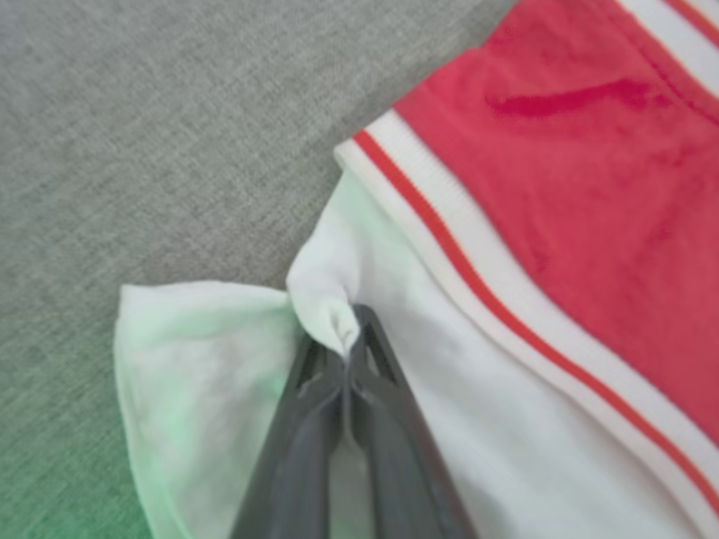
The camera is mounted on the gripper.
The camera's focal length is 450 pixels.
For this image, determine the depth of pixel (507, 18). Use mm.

It's about 121 millimeters away.

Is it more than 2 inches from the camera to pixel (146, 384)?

Yes

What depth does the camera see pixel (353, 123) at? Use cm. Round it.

Approximately 11 centimeters.

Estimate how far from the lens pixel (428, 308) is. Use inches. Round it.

Roughly 4 inches from the viewpoint.

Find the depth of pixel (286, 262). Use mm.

Maybe 102 millimeters.

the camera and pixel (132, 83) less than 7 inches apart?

Yes

